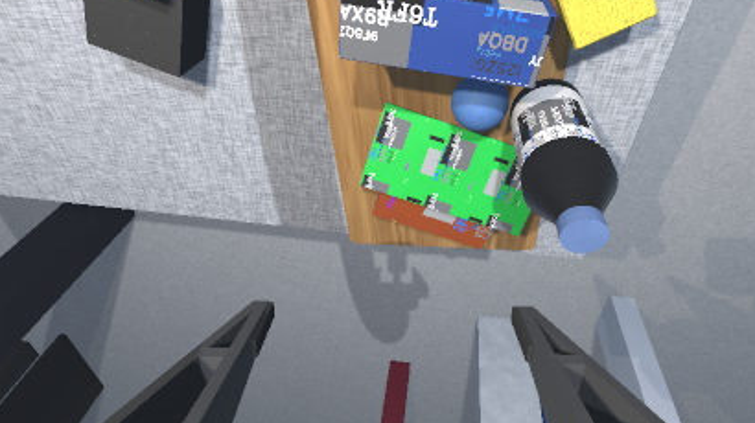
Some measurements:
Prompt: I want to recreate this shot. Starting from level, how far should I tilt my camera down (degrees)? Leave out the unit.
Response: 49

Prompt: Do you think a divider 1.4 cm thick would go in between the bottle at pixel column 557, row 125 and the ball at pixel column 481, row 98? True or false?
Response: False

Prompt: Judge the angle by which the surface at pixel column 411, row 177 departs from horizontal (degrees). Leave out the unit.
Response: 18

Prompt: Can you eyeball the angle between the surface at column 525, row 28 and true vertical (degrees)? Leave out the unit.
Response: 90

